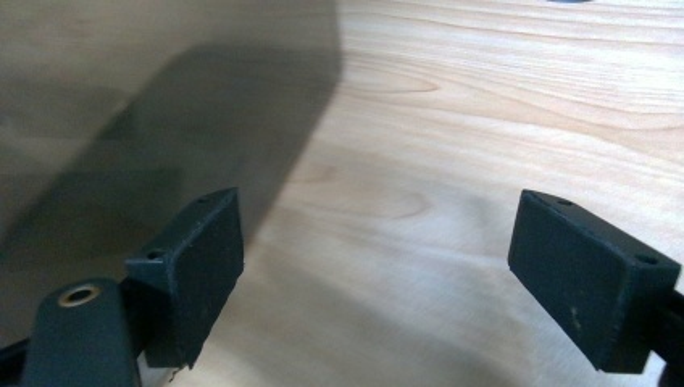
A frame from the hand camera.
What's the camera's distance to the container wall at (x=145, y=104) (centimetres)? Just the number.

20.2

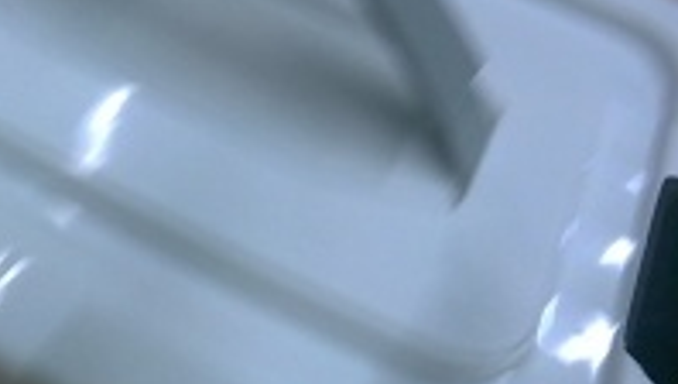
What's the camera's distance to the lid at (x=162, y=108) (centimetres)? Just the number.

16.7

